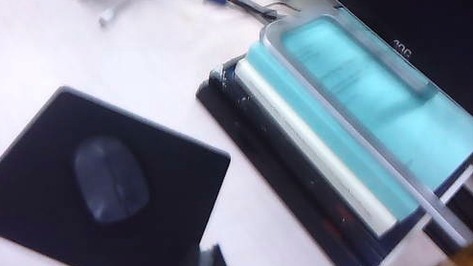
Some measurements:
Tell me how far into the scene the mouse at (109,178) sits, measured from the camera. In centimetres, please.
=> I'd estimate 43.3 cm.
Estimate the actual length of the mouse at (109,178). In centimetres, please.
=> Roughly 9.3 cm at its longest.
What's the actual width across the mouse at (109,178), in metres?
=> Somewhere near 0.061 m.
